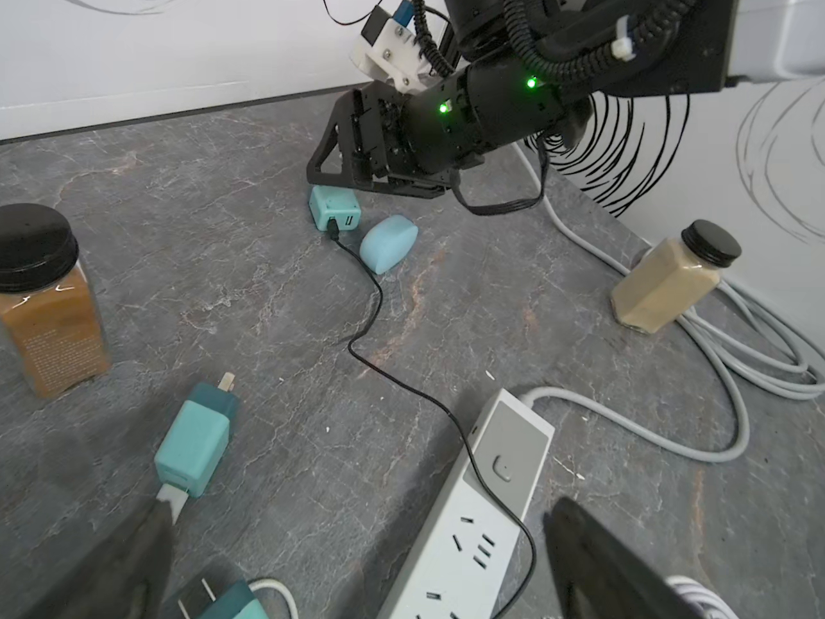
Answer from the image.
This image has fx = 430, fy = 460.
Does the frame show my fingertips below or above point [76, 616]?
Above
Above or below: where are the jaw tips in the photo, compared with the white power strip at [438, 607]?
Above
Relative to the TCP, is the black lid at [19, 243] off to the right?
No
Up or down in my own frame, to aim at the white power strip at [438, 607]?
Down
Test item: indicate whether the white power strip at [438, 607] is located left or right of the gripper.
Right
